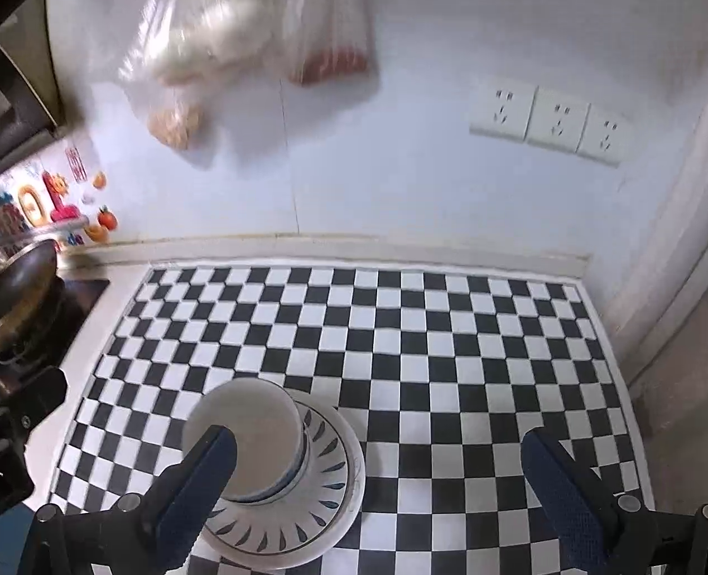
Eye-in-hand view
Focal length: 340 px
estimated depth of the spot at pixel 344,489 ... 29 centimeters
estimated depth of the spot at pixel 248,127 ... 49 centimeters
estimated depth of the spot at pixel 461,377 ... 43 centimeters
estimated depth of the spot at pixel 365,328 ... 51 centimeters
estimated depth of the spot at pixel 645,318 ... 48 centimeters
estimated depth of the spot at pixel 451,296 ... 55 centimeters
